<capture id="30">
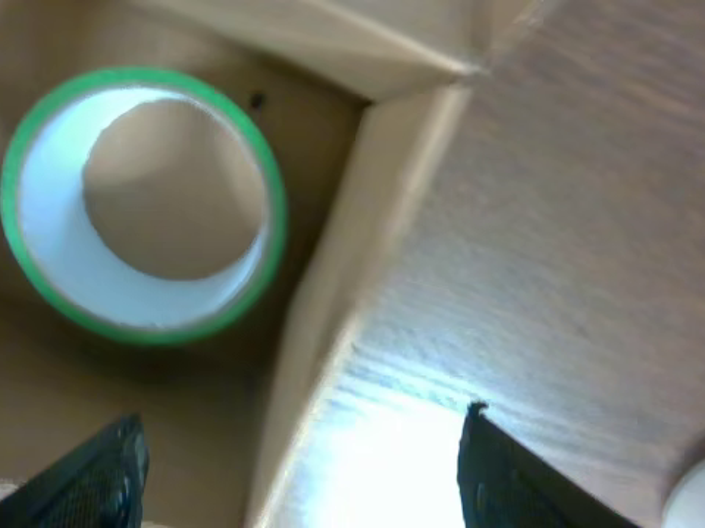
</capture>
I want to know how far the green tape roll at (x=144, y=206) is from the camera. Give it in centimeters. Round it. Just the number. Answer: 19
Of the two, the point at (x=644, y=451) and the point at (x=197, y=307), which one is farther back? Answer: point at (x=644, y=451)
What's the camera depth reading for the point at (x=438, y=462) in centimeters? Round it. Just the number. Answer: 25
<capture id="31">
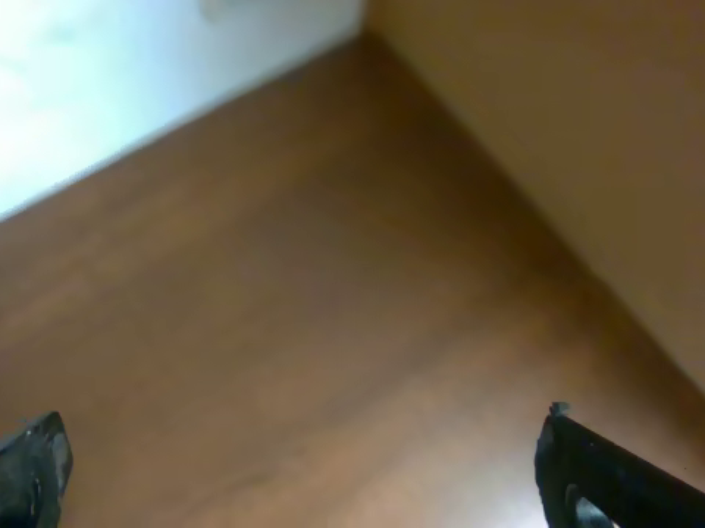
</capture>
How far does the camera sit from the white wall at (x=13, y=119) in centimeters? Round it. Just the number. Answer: 44
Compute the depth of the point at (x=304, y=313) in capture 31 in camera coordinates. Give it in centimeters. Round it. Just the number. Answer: 53
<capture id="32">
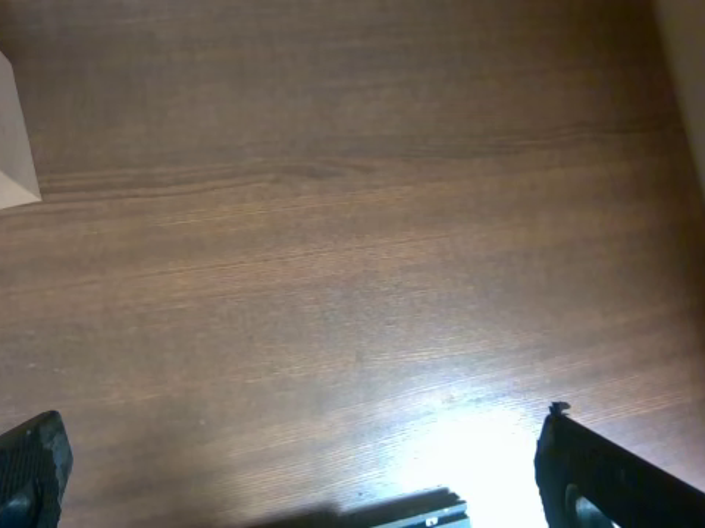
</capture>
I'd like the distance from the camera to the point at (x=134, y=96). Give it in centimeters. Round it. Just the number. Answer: 43
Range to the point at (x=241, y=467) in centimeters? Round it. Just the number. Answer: 41
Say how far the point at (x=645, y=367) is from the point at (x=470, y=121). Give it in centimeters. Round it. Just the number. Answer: 31
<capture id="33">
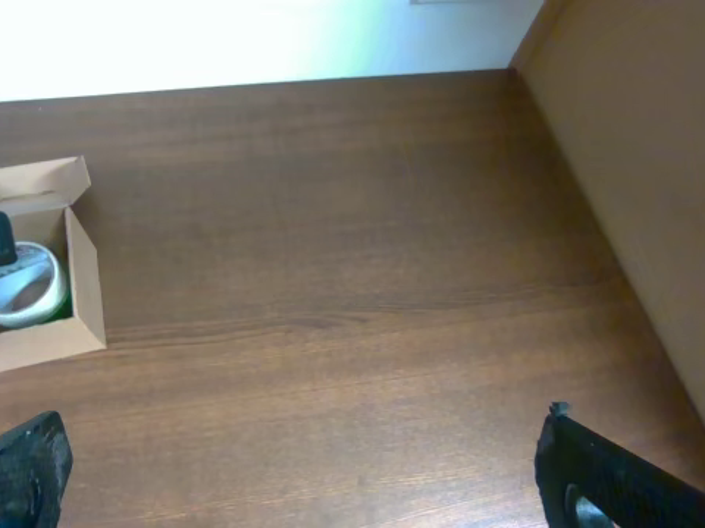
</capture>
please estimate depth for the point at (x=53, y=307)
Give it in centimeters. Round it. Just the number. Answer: 48
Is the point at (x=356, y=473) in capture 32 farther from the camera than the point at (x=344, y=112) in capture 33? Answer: Nope.
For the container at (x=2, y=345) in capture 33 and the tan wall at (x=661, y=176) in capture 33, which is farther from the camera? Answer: tan wall
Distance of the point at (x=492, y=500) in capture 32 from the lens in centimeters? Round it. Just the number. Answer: 46
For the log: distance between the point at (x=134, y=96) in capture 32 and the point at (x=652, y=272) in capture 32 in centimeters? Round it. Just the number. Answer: 56
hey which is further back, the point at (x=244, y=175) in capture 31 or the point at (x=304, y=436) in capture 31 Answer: point at (x=244, y=175) in capture 31
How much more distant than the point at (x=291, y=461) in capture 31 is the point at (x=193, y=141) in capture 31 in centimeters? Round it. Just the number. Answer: 12
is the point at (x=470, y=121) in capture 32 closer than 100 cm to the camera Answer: Yep.
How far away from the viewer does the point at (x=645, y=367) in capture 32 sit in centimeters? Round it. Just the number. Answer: 52
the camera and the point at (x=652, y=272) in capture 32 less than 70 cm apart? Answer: Yep.
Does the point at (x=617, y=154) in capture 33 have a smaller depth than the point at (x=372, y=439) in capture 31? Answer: Nope.
